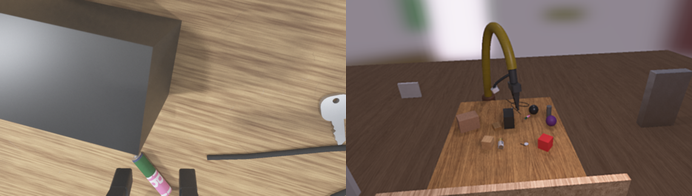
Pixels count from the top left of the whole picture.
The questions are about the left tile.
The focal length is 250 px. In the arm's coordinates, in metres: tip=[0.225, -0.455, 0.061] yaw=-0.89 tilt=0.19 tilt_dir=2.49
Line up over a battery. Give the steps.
Battery: pixel (152, 174)
Spot straight below the gripper: (173, 124)
Error right in the image ≈ -0.017 m
Error up in the image ≈ -0.044 m
Image right, in the arm's axes = (cos(yaw), sin(yaw)) = (cos(-0.89), sin(-0.89)) = (0.629, -0.777)
Image up, in the arm's axes = (-sin(yaw), cos(yaw)) = (0.777, 0.629)
Move = error right × image right + error up × image up = -0.017 × (0.629, -0.777) + (-0.044) × (0.777, 0.629) = (-0.045, -0.014) m
Target = tip + move = (0.225, -0.455) + (-0.045, -0.014) = (0.180, -0.469) m
Length of the move = √((-0.045)² + (-0.014)²) = 0.047 m
Lined up already (within 0.02 m)? 0.047 ≥ 0.02, so no
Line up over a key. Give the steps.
Key: pixel (335, 113)
Spot straight below the gripper: (173, 124)
Error right in the image ≈ 0.109 m
Error up in the image ≈ 0.023 m
Image right, in the arm's axes = (cos(yaw), sin(yaw)) = (cos(-0.89), sin(-0.89)) = (0.629, -0.777)
Image up, in the arm's axes = (-sin(yaw), cos(yaw)) = (0.777, 0.629)
Move = error right × image right + error up × image up = 0.109 × (0.629, -0.777) + 0.023 × (0.777, 0.629) = (0.086, -0.070) m
Target = tip + move = (0.225, -0.455) + (0.086, -0.070) = (0.311, -0.525) m
Length of the move = √(0.086² + (-0.070)²) = 0.111 m
Lined up already (within 0.02 m)? 0.111 ≥ 0.02, so no
